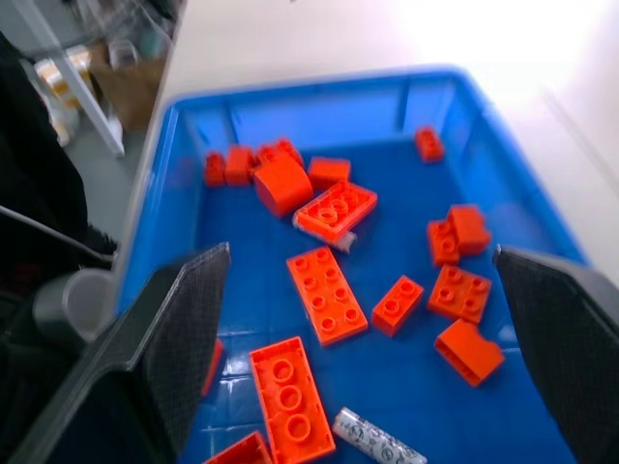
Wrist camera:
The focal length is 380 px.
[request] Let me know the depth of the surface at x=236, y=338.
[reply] I'd estimate 224 mm.
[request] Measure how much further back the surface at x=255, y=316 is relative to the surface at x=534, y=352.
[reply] That's about 149 mm.
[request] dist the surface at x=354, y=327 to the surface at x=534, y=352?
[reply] Estimated: 136 mm.
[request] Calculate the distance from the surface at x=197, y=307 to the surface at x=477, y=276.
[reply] Estimated: 193 mm.
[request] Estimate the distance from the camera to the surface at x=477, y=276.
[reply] That's 225 mm.
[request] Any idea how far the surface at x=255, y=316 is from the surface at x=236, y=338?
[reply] Looks like 17 mm.
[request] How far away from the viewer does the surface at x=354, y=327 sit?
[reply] It's 214 mm away.
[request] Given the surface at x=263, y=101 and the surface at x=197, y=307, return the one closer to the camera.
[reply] That's the surface at x=197, y=307.
